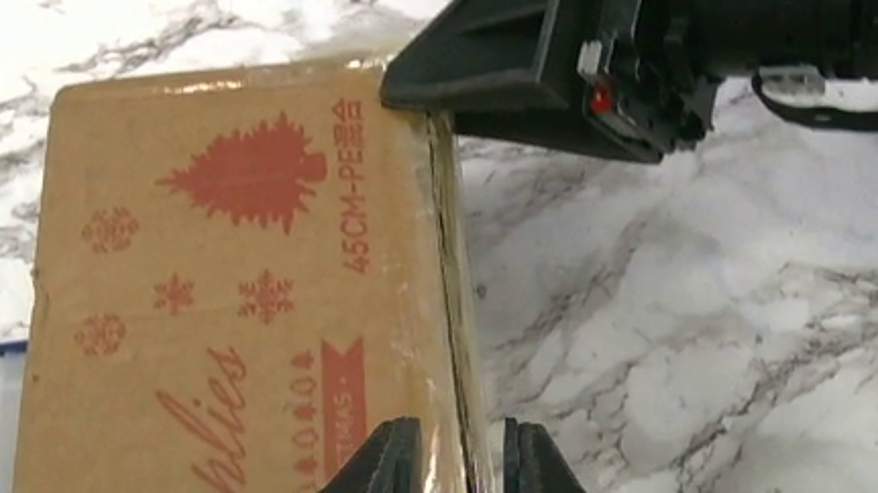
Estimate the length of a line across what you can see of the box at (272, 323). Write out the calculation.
Actual size ≈ 14.2 cm
Edge pixels: (30, 347), (470, 305)
Size in the image = sqrt((470 - 30)^2 + (347 - 305)^2) = 442 px
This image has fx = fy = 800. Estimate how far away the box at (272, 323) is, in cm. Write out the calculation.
Depth = focal length * actual size / size in the image = 800 * 14.2 / 442 = 25.7 cm
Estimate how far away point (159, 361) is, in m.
0.256
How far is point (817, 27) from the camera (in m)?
0.220
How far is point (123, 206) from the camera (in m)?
0.271
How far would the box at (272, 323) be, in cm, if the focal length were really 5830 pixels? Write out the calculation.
Depth = focal length * actual size / size in the image = 5830 * 14.2 / 442 = 187.3 cm
